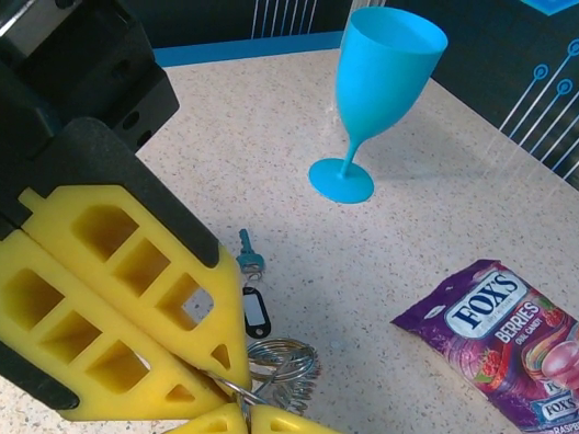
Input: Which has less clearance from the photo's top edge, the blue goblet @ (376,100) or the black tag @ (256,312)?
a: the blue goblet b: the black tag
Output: a
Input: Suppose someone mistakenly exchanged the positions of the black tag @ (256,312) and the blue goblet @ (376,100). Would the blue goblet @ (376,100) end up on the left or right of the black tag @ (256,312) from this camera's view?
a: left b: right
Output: a
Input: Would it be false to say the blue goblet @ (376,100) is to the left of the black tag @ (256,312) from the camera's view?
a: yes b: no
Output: a
